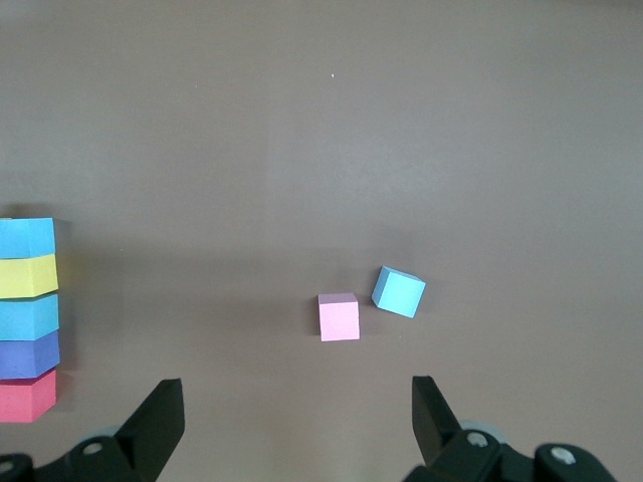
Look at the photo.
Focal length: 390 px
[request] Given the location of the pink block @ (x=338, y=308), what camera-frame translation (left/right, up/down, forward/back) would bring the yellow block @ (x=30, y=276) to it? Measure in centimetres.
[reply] 46.6 centimetres to the right / 5.1 centimetres down / 2.0 centimetres forward
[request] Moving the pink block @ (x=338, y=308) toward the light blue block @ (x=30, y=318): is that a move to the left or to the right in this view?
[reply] Left
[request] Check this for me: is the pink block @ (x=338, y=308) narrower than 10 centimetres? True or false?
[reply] True
